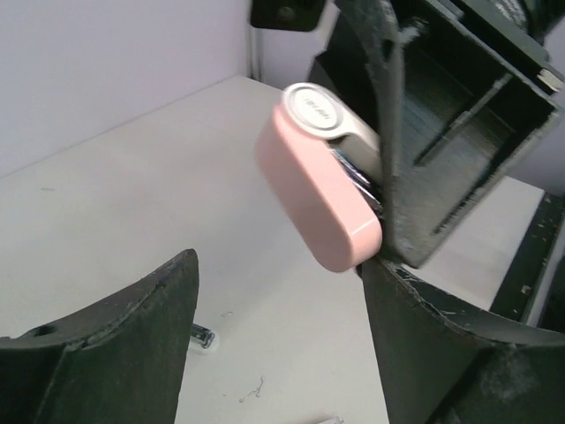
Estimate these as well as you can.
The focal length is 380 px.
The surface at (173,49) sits 30.0 inches from the camera.
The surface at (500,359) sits 2.1 inches from the camera.
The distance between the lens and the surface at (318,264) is 19.5 inches.
